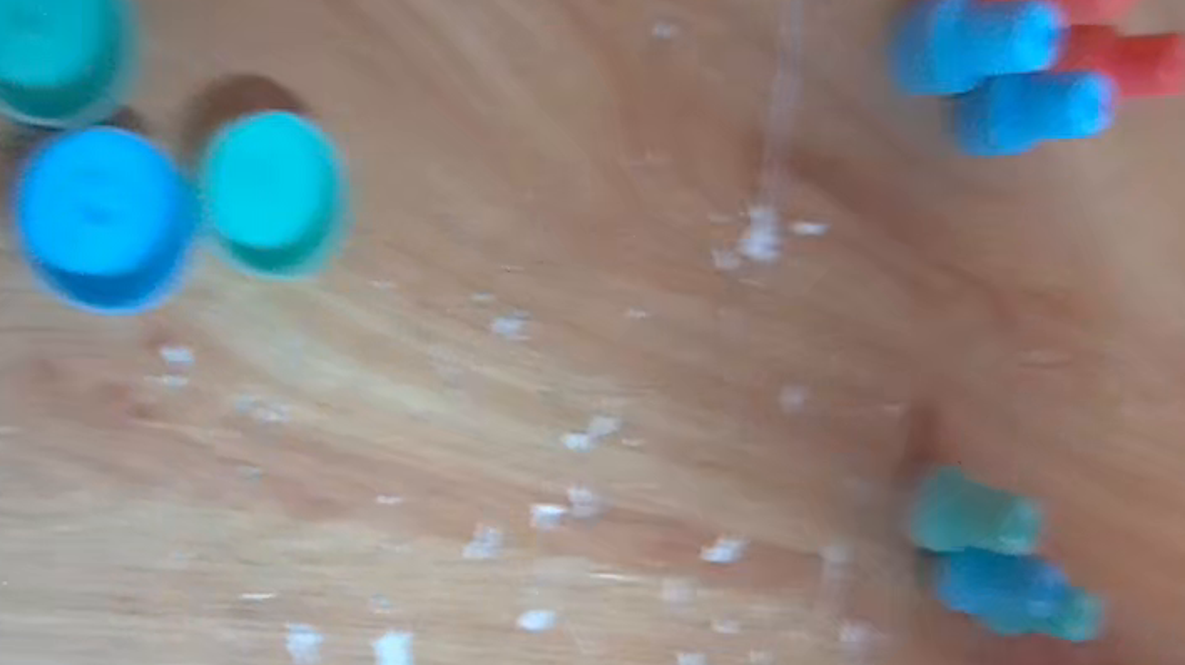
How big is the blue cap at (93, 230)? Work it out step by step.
Actual size: about 2.6 cm
Edges: (55, 291), (150, 142)
Size in the image = sqrt((150 - 55)^2 + (291 - 142)^2) = 177 px
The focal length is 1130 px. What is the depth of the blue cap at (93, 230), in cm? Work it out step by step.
Depth = focal length * actual size / size in the image = 1130 * 2.6 / 177 = 16.6 cm
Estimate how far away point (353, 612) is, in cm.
22.2
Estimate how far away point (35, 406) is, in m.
0.177
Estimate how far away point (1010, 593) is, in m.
0.351
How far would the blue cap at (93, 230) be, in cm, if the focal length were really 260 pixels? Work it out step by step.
Depth = focal length * actual size / size in the image = 260 * 2.6 / 177 = 3.8 cm
